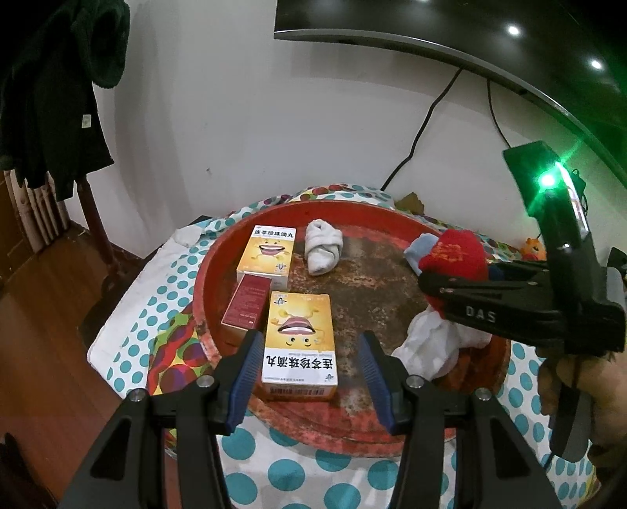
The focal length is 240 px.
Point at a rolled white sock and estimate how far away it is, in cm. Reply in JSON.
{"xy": [323, 252], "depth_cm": 25.8}
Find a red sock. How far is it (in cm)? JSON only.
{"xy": [457, 253], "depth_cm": 16.9}
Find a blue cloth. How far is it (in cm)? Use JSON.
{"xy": [419, 248], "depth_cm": 27.3}
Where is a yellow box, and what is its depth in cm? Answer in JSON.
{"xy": [299, 345], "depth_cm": 16.3}
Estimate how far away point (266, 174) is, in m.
0.515
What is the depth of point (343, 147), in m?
0.420
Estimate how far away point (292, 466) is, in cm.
12.0
